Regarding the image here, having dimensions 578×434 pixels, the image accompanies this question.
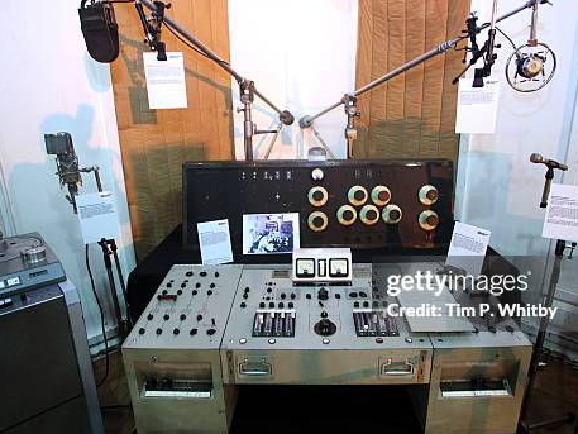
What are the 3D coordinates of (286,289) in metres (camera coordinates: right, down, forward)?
(-0.01, 0.23, 1.25)

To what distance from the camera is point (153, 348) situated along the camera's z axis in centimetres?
101

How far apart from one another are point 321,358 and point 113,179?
1332mm

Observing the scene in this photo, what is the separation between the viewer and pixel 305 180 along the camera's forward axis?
1.53 meters

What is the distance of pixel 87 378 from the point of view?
1203 mm

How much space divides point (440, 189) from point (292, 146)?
1.16m

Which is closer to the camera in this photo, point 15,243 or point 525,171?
point 15,243

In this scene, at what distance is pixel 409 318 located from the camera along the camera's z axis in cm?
105

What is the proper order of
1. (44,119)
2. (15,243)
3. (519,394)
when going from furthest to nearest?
1. (44,119)
2. (15,243)
3. (519,394)

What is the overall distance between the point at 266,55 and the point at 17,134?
4.36ft

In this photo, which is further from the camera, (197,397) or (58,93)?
(58,93)

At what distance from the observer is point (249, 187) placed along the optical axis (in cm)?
155

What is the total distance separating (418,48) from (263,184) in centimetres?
108

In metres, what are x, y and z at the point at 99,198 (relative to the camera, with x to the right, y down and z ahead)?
(-0.61, -0.06, 1.24)

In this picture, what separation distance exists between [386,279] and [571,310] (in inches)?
45.1

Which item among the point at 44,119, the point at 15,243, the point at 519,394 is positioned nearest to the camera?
the point at 519,394

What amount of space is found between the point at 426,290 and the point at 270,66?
1655 millimetres

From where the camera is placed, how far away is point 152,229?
1950 mm

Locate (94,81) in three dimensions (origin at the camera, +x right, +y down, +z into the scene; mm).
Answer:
(-843, -588, 1665)

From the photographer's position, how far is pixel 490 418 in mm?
1027

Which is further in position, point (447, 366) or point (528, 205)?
point (528, 205)

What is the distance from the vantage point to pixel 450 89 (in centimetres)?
183

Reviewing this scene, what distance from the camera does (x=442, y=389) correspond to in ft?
3.39
